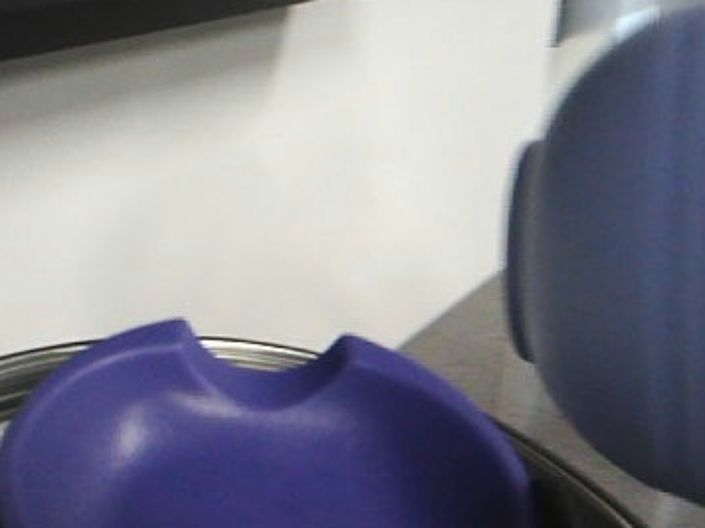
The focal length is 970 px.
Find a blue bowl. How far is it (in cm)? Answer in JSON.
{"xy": [676, 192], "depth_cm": 21.8}
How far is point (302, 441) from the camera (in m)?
0.120
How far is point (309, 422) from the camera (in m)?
0.122
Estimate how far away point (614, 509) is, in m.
0.184
